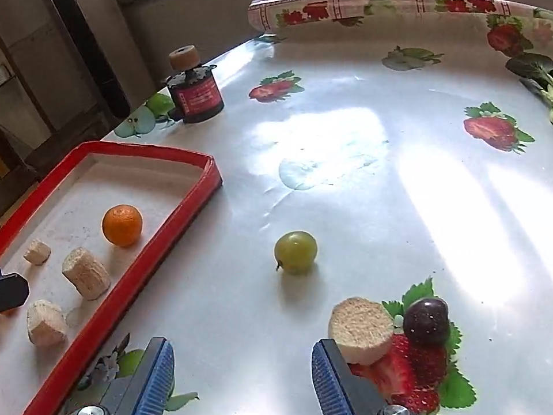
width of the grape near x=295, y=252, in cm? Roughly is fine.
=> Something like 3 cm.
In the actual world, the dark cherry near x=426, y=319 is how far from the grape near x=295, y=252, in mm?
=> Close to 90 mm.
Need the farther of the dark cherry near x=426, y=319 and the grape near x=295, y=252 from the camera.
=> The grape is further.
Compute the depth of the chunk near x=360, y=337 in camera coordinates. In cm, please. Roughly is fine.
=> The camera is 16 cm from the chunk near x=360, y=337.
